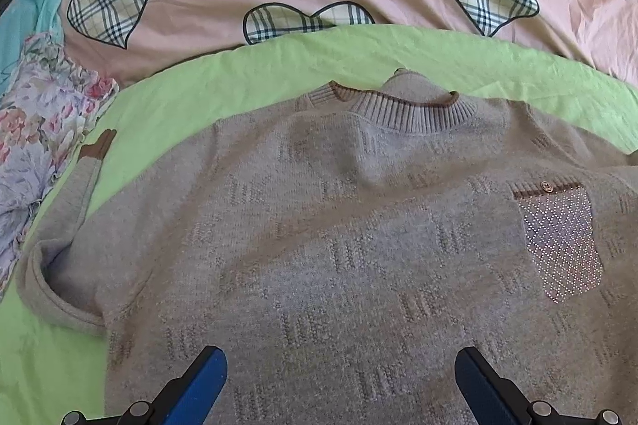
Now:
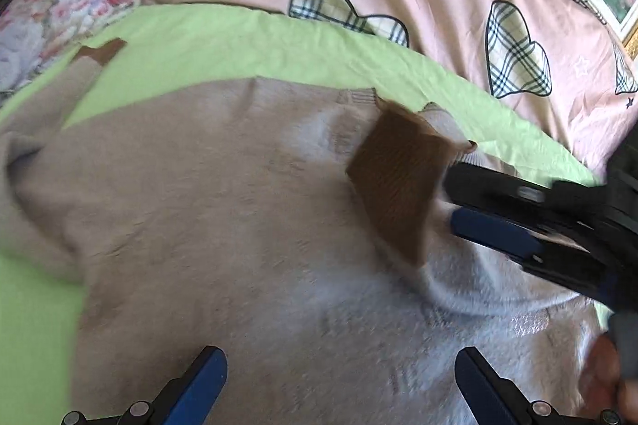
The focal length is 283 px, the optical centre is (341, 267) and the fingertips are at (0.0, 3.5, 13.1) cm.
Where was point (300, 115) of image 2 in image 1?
[259, 140]
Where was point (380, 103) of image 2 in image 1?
[342, 94]
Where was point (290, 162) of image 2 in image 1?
[251, 191]
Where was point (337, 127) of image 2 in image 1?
[292, 137]
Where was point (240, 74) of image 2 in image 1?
[207, 123]
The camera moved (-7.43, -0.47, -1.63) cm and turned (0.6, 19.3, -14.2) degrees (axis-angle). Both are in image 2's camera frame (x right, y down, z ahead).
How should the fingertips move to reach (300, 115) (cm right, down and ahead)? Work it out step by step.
In image 1: (259, 140)
Lens distortion: noticeable, but triangulation still works here
With the camera's turn undone = (259, 140) rotated by (-0.6, -19.3, 14.2) degrees = (183, 93)
Disparity in x = 183 − 300 = -117 px
Pixels from centre = 183 − 341 = -158 px
Depth = (focal length × move right − pixels from centre × move ahead) ÷ disparity = (283 × (-7.43) − (-158) × (-1.63)) ÷ (-117) = (-2102.69 − 257.54) ÷ (-117) = -2360.23 ÷ (-117) = 20.2 cm
Right of the camera ≈ -3.3 cm
Down from the camera ≈ -12.2 cm
Offset = (right, down, depth) − fingertips = (-3.3, -12.2, 20.2) − (0.0, 3.5, 13.1) = (-3.3, -15.7, 7.1) cm
If I closed now, would that point be between the fingertips? no
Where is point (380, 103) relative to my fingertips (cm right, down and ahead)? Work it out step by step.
In image 1: (342, 94)
Lens distortion: noticeable, but triangulation still works here
With the camera's turn undone = (342, 94) rotated by (-0.6, -19.3, 14.2) degrees = (289, 86)
Disparity in x = 289 − 380 = -91 px
Pixels from centre = 289 − 341 = -52 px
Depth = (focal length × move right − pixels from centre × move ahead) ÷ disparity = (283 × (-7.43) − (-52) × (-1.63)) ÷ (-91) = (-2102.69 − 84.76) ÷ (-91) = -2187.45 ÷ (-91) = 24.0 cm
Right of the camera ≈ 3.8 cm
Down from the camera ≈ -15.9 cm
Offset = (right, down, depth) − fingertips = (3.8, -15.9, 24.0) − (0.0, 3.5, 13.1) = (3.8, -19.4, 10.9) cm
If I closed now, would that point be between the fingertips? no
